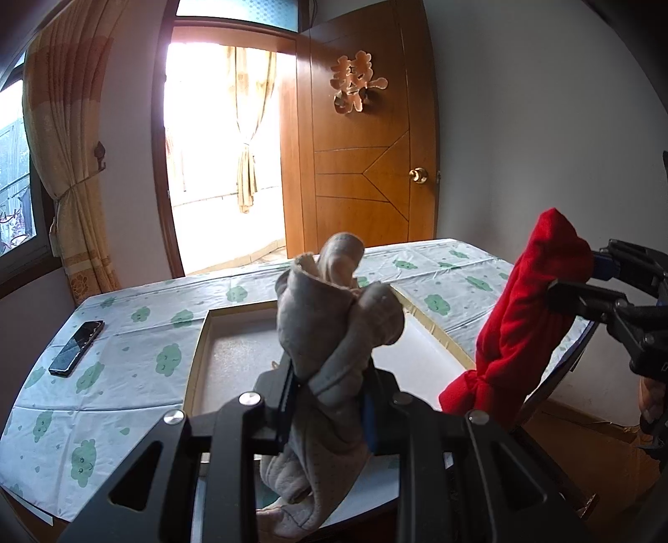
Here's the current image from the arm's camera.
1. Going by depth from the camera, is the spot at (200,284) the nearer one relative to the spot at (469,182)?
Yes
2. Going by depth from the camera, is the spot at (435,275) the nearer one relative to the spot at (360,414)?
No
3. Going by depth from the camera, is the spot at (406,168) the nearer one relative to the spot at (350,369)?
No
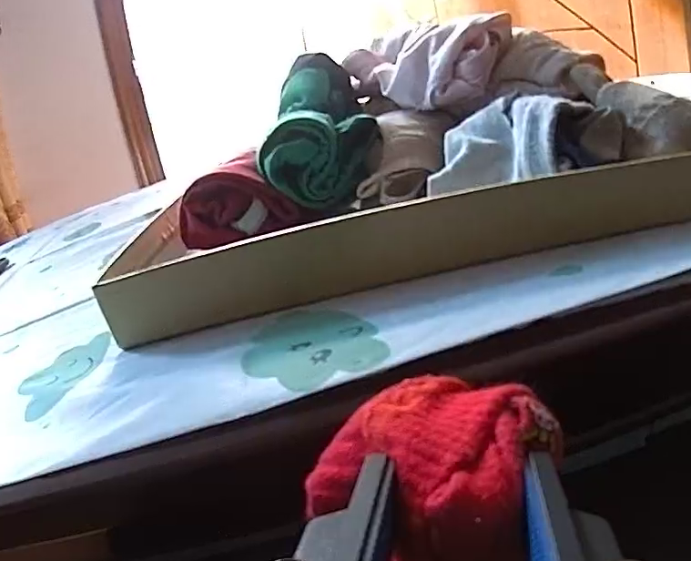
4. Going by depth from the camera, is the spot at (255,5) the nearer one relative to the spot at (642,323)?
No
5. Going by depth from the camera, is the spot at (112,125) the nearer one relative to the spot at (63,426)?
No
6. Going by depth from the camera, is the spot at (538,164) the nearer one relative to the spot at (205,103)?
Yes
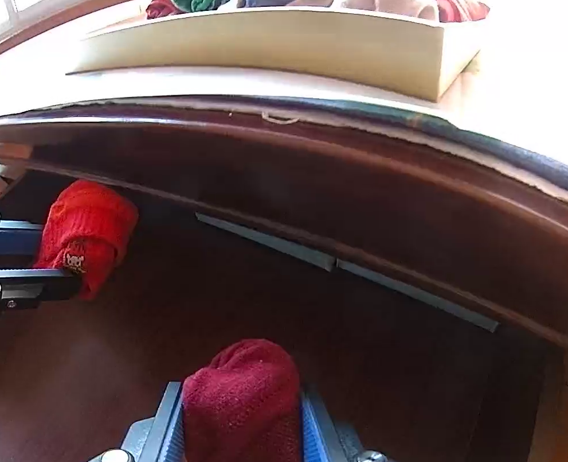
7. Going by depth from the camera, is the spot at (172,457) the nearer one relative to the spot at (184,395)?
Yes
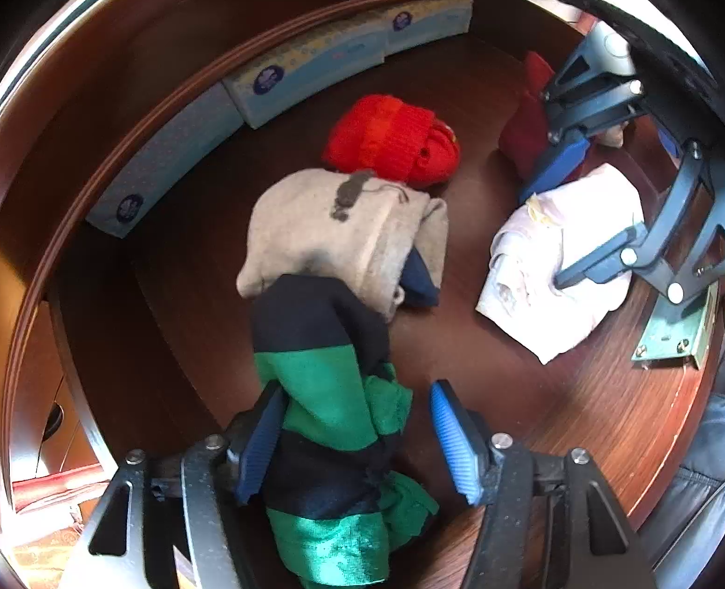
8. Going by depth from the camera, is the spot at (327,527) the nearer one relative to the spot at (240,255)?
Yes
